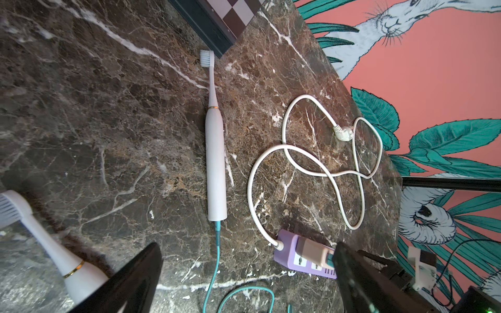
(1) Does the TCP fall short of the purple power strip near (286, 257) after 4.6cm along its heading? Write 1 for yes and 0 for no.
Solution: 1
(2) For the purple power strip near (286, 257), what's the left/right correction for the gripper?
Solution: Right: 0.063m.
